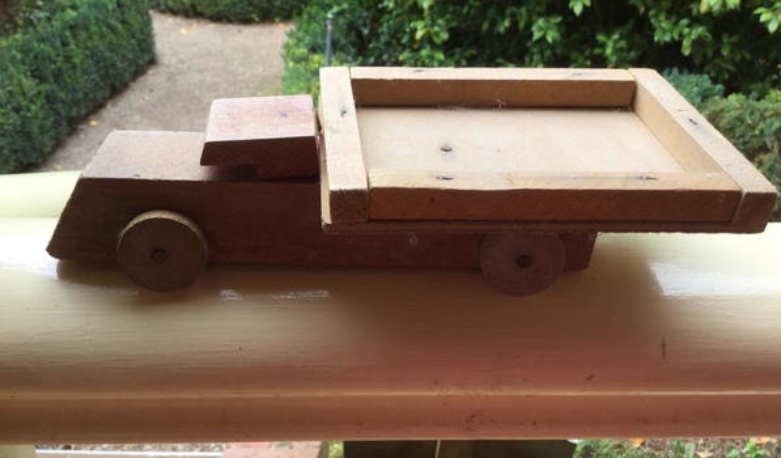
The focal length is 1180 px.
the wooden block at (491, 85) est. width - 0.7 inches
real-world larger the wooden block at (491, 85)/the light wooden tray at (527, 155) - The light wooden tray
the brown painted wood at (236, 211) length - 10.1 inches
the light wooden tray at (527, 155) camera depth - 23.0 inches
